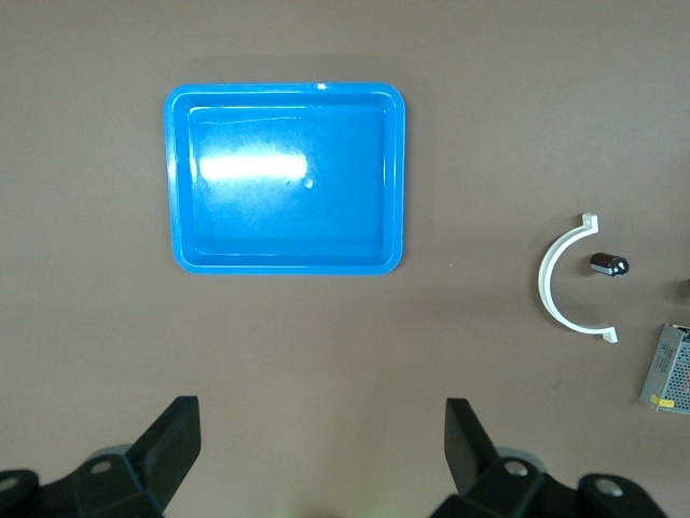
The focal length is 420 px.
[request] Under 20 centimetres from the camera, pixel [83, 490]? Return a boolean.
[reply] true
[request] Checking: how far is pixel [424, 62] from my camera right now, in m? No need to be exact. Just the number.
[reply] 0.59
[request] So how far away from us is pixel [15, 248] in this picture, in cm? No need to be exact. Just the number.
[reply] 64
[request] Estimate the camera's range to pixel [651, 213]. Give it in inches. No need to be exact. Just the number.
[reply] 24
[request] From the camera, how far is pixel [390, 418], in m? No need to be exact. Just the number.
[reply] 0.68
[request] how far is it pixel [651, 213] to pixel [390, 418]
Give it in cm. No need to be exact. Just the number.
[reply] 51
